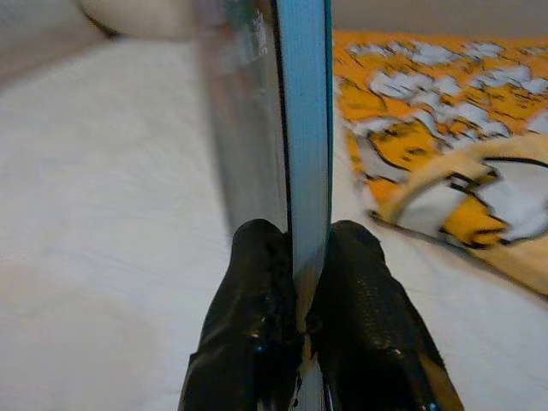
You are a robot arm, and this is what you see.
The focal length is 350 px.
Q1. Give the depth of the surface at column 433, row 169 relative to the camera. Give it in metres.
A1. roughly 0.380 metres

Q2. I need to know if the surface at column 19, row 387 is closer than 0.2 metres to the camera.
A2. no

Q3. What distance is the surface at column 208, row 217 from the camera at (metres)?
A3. roughly 0.423 metres

